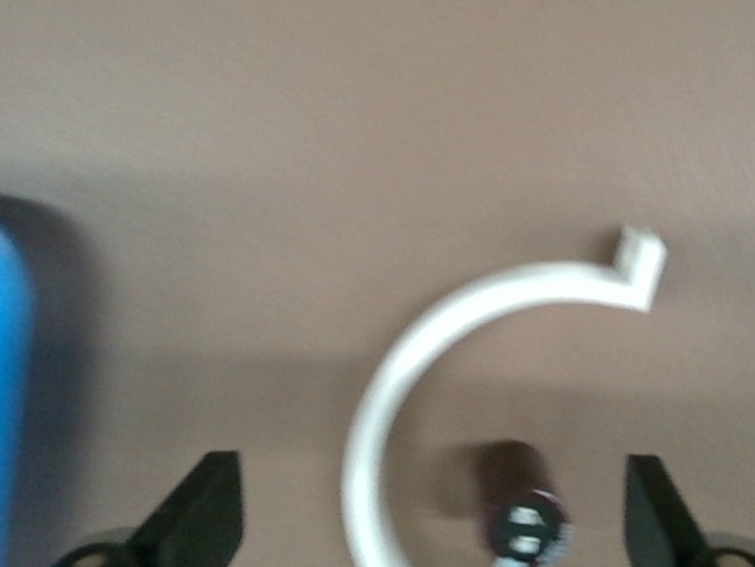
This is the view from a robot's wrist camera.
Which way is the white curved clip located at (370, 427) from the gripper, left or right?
left

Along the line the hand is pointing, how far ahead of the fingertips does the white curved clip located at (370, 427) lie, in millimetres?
71 millimetres

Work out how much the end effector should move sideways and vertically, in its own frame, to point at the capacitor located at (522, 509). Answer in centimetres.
right 2.5 centimetres and down 2.6 centimetres

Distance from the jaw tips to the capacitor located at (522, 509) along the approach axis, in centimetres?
4.4 centimetres

